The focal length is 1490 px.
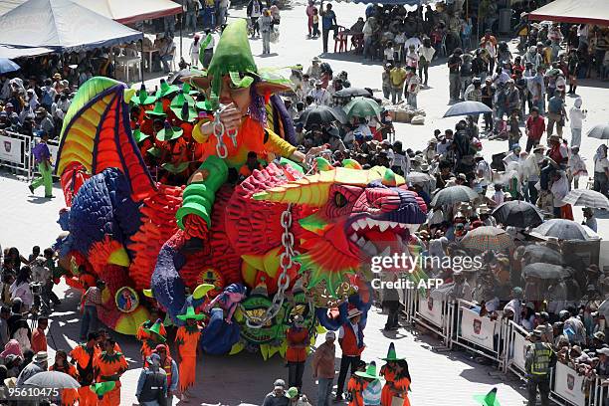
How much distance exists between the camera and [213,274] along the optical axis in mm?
17188

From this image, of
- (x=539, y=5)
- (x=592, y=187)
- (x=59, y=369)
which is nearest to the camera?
(x=59, y=369)

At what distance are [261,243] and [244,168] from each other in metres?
1.05

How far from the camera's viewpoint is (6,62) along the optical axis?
2778 cm

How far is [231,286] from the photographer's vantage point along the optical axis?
1700cm

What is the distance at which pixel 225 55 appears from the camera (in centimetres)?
1723

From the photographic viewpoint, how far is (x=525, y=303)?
17.6 meters

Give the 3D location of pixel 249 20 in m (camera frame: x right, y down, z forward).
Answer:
(-1.36, -4.49, 36.62)

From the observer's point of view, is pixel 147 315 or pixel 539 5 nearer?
pixel 147 315

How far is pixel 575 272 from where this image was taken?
18344 millimetres

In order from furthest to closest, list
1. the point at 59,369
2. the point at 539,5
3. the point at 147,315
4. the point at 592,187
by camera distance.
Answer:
the point at 539,5, the point at 592,187, the point at 147,315, the point at 59,369

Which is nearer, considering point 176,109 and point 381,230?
point 381,230

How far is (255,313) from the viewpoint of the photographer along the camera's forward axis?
55.8ft

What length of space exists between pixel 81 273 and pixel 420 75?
48.7 feet

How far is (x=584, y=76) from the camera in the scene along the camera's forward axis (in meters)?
32.0

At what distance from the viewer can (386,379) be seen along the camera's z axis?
1534 cm

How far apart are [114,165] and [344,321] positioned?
3.63 metres

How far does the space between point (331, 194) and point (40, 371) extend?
3.65 meters

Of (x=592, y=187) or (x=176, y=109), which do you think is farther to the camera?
(x=592, y=187)

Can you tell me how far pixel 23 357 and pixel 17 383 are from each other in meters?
1.14

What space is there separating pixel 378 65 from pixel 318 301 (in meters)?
17.1

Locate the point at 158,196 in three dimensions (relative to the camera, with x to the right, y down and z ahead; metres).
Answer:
(-1.75, -0.08, 17.83)

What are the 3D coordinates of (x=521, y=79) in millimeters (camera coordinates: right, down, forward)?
(4079, -2324, 27938)
